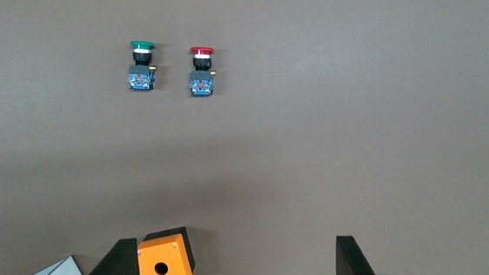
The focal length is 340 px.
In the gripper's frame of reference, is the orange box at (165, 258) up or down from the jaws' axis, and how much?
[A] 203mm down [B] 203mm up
A
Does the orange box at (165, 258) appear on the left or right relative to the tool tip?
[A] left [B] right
A
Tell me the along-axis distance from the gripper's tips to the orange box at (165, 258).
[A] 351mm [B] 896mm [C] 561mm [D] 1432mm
A
